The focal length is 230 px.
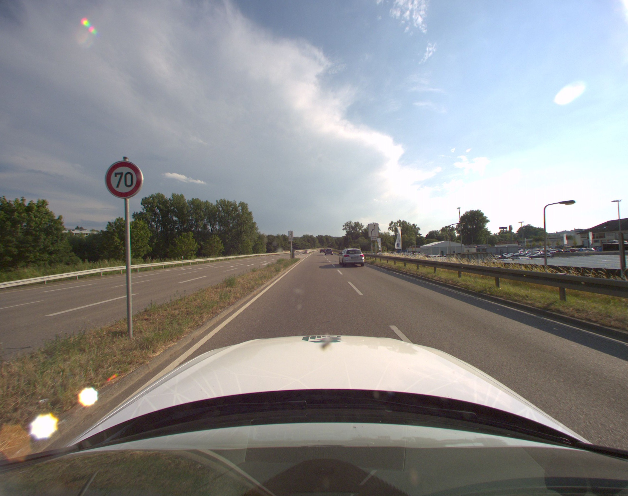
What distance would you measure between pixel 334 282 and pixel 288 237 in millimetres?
19424

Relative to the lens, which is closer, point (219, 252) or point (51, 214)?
point (51, 214)

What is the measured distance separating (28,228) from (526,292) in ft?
135

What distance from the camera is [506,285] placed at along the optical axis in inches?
304

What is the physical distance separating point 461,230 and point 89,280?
50173 mm

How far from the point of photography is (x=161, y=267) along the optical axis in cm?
3029

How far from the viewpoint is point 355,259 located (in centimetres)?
1798

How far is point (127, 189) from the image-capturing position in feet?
12.7

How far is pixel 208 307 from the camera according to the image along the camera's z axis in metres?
5.41

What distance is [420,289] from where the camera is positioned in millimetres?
8386

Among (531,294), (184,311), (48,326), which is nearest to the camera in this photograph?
(184,311)

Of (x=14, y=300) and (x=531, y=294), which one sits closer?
(x=531, y=294)

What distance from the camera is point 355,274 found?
13.7 metres

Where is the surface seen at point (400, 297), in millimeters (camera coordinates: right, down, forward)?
(2492, 1518, 7145)

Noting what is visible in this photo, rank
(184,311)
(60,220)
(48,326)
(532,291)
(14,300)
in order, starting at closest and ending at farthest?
(184,311), (48,326), (532,291), (14,300), (60,220)

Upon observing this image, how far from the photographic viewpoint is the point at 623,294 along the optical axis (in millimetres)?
4188

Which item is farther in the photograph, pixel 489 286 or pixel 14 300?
pixel 14 300

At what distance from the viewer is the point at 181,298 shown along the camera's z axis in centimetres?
686

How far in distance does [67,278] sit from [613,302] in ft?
101

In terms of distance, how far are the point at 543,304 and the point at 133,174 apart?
8682 mm

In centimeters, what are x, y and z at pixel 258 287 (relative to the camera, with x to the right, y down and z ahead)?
(-223, 151, 873)

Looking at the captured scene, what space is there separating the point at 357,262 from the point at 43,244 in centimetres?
3373

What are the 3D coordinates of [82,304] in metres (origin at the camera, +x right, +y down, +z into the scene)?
(-7.84, 1.88, 7.79)
